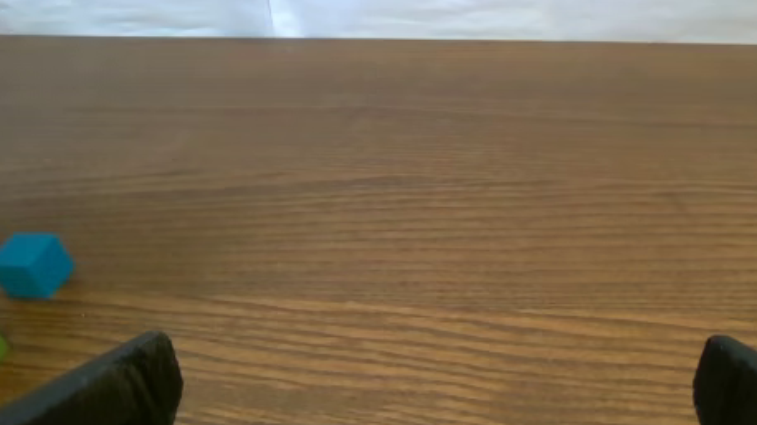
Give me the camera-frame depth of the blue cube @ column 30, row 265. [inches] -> 11.8 inches
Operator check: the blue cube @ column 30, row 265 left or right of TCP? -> left
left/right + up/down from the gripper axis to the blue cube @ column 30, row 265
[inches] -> left: 9.0 inches, then down: 4.0 inches
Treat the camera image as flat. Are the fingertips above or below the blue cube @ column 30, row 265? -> below
